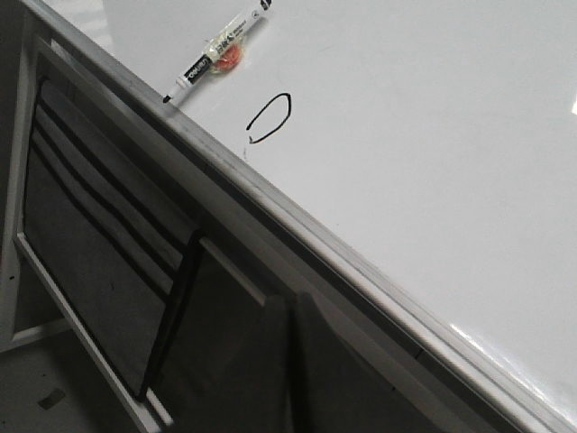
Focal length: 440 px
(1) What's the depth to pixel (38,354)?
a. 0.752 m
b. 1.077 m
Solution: b
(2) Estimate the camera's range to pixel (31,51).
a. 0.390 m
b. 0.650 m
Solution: b
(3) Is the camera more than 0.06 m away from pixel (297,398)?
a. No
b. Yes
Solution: b
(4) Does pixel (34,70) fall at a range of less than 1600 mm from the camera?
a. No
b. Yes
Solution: b
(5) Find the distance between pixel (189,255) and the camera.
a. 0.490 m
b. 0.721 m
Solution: a
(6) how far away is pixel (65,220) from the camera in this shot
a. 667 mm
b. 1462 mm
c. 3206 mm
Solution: a
